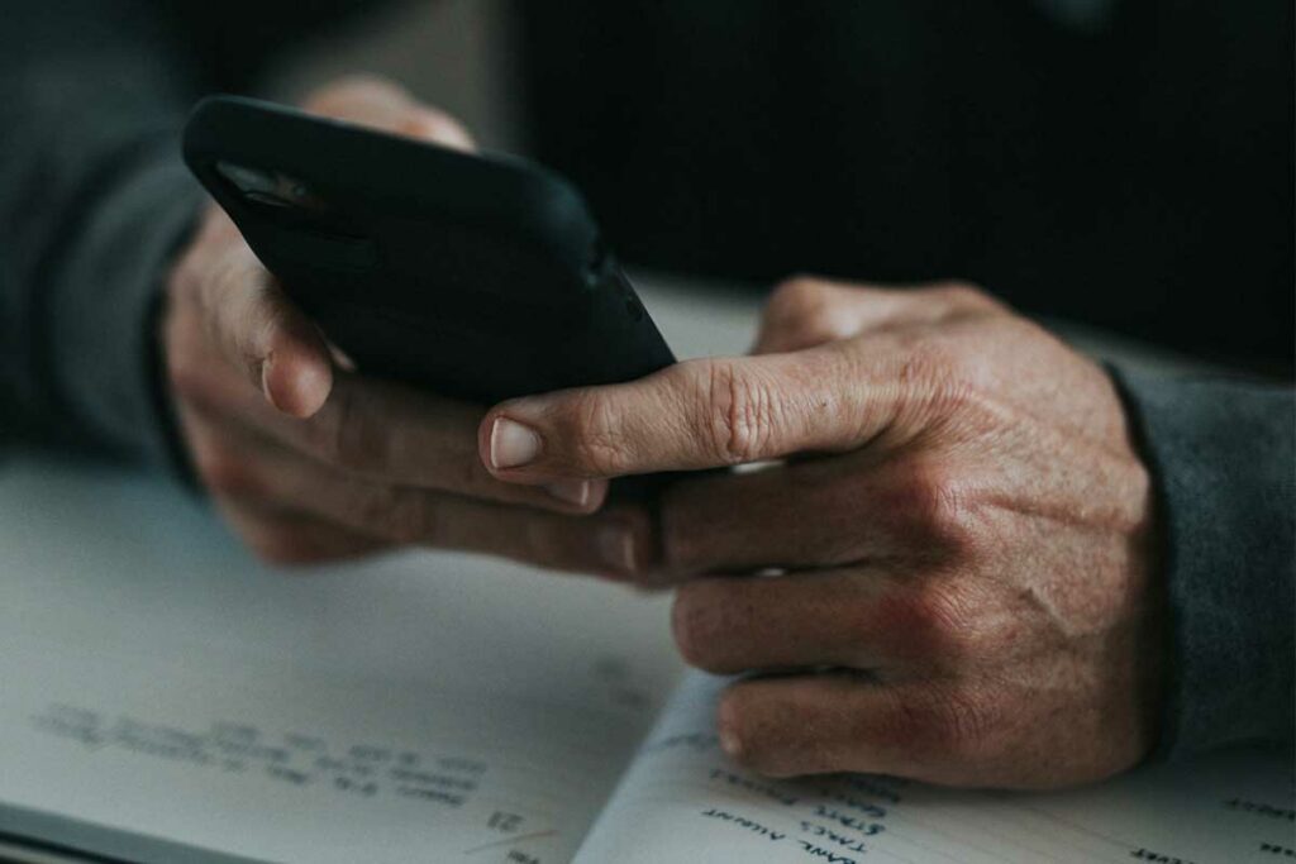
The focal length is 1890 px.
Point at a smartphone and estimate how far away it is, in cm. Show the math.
Pixel: (425, 252)
Edge pixels: (184, 135), (666, 364)
Apparent size = √((666 - 184)² + (364 - 135)²) = 534 px
True size ≈ 11.8 cm
Depth = focal length × true size / apparent size = 1890 × 11.8 / 534 = 41.8 cm
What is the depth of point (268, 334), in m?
0.472
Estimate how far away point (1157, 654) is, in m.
0.476
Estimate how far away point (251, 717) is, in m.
0.532
